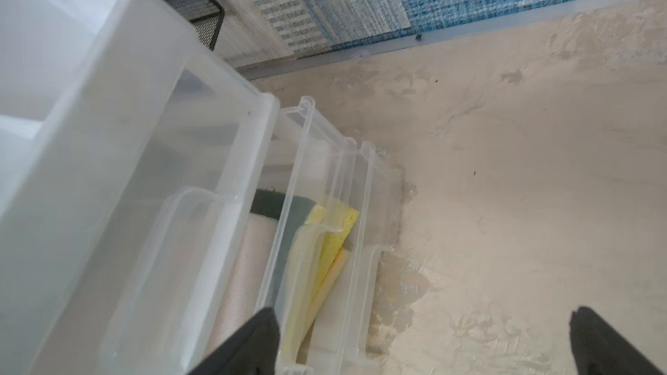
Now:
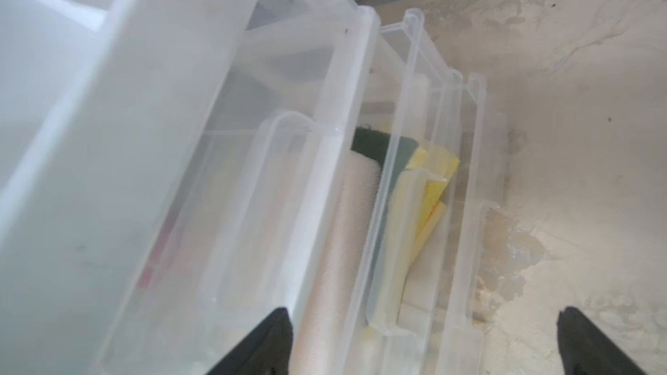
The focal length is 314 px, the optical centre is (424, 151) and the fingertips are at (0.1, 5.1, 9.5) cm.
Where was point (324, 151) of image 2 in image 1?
[225, 217]
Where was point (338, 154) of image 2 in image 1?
[237, 219]
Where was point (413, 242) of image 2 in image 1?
[314, 287]
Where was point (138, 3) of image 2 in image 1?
[62, 126]
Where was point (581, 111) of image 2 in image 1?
[455, 167]
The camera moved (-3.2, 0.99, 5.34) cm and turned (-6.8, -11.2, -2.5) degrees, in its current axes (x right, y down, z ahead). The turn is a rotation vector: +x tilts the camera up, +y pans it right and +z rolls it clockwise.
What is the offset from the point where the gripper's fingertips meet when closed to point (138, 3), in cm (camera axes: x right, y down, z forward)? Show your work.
Same point in image 1: (62, 126)
Lens distortion: small, but non-square pixels can throw off triangulation
Estimated depth ≈ 9.2 cm
Right of the camera ≈ -8.4 cm
Down from the camera ≈ -4.1 cm
From the fingertips = (right, down, depth) − fingertips = (-8.4, -4.1, 9.2) − (0.1, 5.1, 9.5) = (-8.5, -9.2, -0.3) cm
Is that point where the fingertips would close? no
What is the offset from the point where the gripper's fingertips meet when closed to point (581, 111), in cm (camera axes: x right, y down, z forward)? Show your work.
Same point in image 1: (455, 167)
Lens distortion: small
Without the rotation = (455, 167) rotated by (6.8, 11.2, 2.5) degrees = (519, 132)
Parallax in x = 519 − 581 = -62 px
Pixels from centre = 519 − 424 = 95 px
Depth = (focal length × move right − pixels from centre × move ahead) ÷ parallax = (314 × (-3.2) − 95 × 5.34) ÷ (-62) = (-1004.8 − 507.3) ÷ (-62) = -1512.1 ÷ (-62) = 24.4 cm
Right of the camera ≈ 12.2 cm
Down from the camera ≈ -2.9 cm
From the fingertips = (right, down, depth) − fingertips = (12.2, -2.9, 24.4) − (0.1, 5.1, 9.5) = (12.1, -8.0, 14.9) cm
Is that point where the fingertips would close? no
